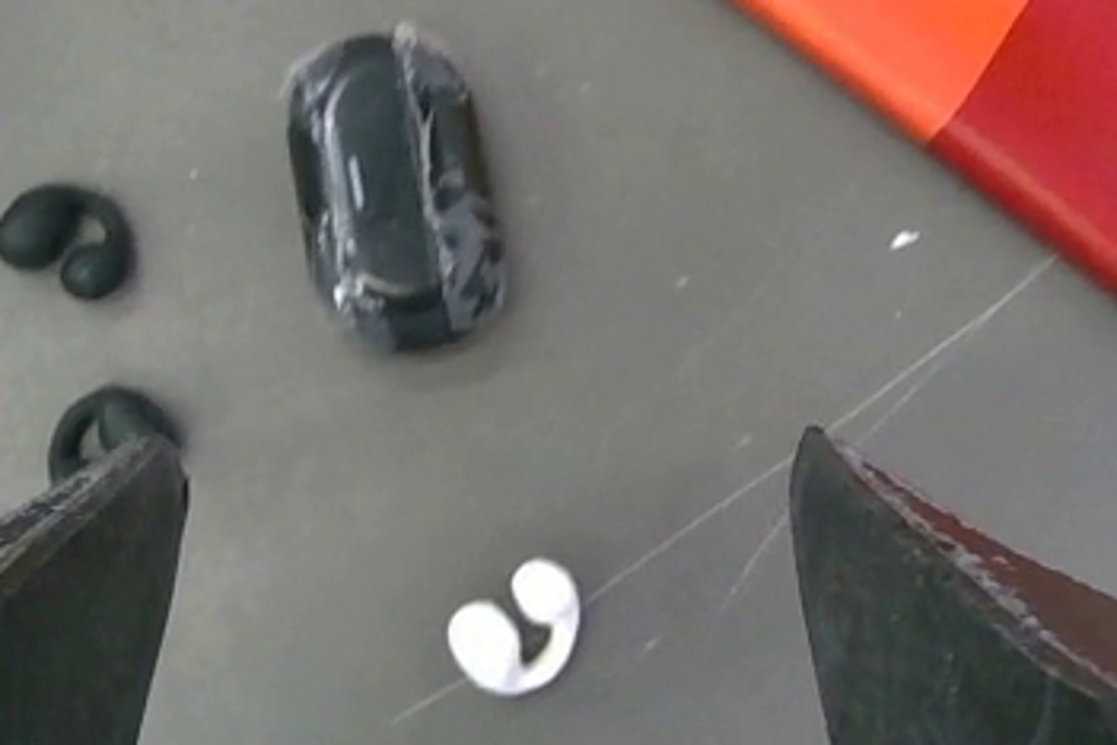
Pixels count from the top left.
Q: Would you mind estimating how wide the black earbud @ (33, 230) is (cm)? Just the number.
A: 1.7
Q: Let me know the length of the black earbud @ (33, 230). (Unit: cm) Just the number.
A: 2.7
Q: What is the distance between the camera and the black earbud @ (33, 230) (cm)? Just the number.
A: 25.1
